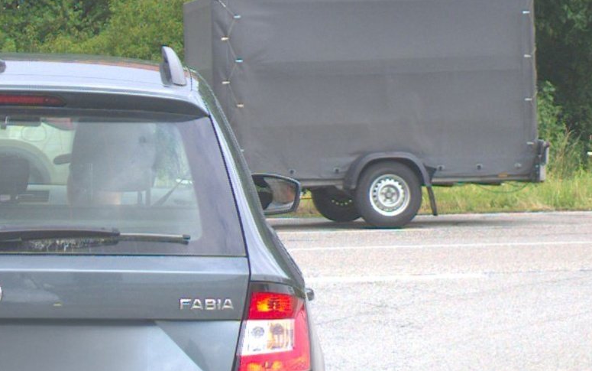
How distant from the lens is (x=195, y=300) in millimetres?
5736

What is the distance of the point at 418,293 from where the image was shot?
1594 centimetres

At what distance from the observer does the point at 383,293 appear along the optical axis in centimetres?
1593

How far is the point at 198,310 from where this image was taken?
5767 millimetres

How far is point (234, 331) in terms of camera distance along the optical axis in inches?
226

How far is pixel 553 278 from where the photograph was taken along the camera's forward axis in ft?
55.2

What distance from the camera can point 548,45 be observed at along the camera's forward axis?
81.9 feet

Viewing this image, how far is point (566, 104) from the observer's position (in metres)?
25.0

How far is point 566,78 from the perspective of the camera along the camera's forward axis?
82.0ft
